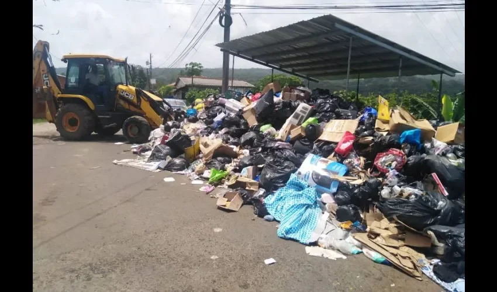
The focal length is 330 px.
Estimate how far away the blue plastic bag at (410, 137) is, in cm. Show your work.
Edge pixels: (399, 137), (421, 137)
Real span ≈ 32.9 cm
Apparent span = 421 - 399 = 22 px
Depth = focal length · real span / apparent span = 330 · 32.9 / 22 = 493.5 cm
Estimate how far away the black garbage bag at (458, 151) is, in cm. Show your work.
Edge pixels: (458, 144), (458, 158)
Real span ≈ 19.5 cm
Apparent span = 158 - 144 = 14 px
Depth = focal length · real span / apparent span = 330 · 19.5 / 14 = 459.6 cm
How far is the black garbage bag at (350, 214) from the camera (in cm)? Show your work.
Edge pixels: (335, 213), (360, 213)
Real span ≈ 30.3 cm
Apparent span = 360 - 335 = 25 px
Depth = focal length · real span / apparent span = 330 · 30.3 / 25 = 400.0 cm
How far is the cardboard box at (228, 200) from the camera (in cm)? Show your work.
Edge pixels: (216, 201), (243, 201)
Real span ≈ 37.7 cm
Apparent span = 243 - 216 = 27 px
Depth = focal length · real span / apparent span = 330 · 37.7 / 27 = 460.8 cm
